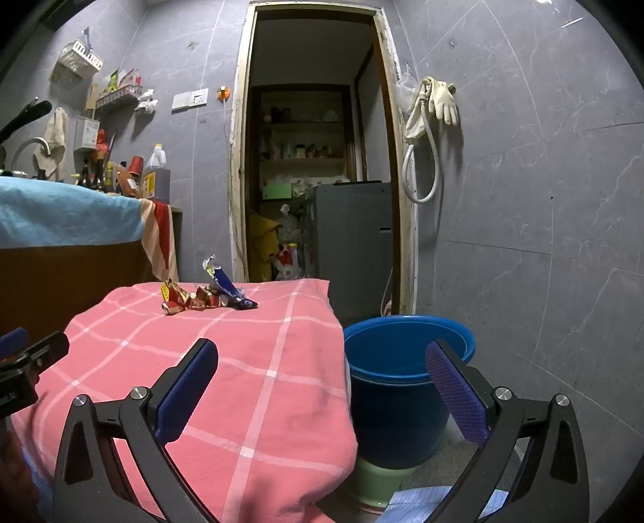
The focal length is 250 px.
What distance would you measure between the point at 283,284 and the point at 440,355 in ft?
1.561

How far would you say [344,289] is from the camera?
1371 mm

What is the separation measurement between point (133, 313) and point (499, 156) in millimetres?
976

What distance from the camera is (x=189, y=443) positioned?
5.17 inches

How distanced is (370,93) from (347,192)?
1.053 m

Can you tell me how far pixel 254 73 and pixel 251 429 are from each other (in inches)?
100.79

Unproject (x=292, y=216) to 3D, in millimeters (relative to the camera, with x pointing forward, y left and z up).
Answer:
(1874, 207, 401)

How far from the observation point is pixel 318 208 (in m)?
1.275

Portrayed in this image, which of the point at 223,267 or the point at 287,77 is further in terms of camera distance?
the point at 287,77

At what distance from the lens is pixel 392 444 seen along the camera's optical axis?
0.351 metres

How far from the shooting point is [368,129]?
1.774 metres

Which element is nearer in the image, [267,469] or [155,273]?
[267,469]

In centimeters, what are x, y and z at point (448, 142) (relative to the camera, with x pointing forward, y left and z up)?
(78.5, -50.7, 49.6)

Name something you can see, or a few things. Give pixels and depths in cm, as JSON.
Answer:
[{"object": "blue bucket", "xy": [397, 406], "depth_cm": 31.9}]

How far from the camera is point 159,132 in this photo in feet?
2.568

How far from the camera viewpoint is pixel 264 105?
77.05 inches

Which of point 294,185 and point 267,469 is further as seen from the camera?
point 294,185

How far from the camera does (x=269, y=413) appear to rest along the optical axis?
7.29 inches
